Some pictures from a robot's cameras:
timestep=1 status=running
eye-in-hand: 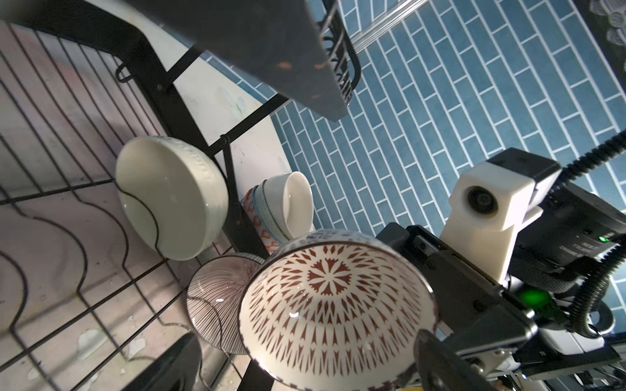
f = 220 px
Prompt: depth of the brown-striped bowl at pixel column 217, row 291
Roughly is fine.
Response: It's about 0.27 metres away.

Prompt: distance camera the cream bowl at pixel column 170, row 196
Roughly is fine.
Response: Its depth is about 0.24 metres.

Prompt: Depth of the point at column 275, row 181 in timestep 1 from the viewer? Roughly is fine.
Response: It's roughly 0.34 metres from the lens.

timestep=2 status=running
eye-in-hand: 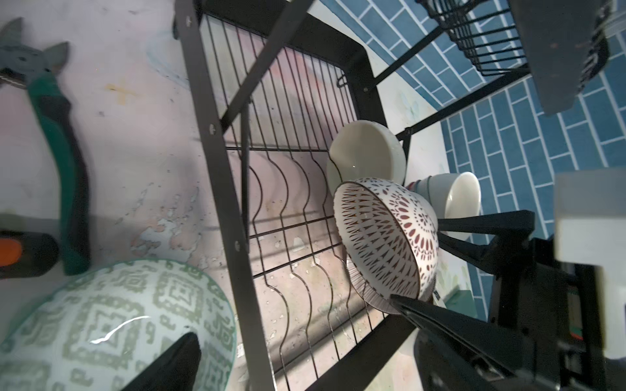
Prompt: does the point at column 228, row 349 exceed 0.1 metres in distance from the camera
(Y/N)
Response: Y

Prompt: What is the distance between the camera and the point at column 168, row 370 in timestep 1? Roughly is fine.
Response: Its depth is about 0.07 metres.

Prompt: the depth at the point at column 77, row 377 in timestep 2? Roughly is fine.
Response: Around 0.14 metres.

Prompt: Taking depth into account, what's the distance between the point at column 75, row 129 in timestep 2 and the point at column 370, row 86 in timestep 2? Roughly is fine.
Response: Around 0.37 metres, point to point.

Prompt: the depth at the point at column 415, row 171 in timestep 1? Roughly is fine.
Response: Estimated at 0.70 metres.

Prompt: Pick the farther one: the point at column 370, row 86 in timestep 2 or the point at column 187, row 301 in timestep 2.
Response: The point at column 370, row 86 in timestep 2 lies farther out.

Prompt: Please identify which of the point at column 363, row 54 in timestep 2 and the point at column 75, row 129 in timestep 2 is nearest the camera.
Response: That's the point at column 75, row 129 in timestep 2.

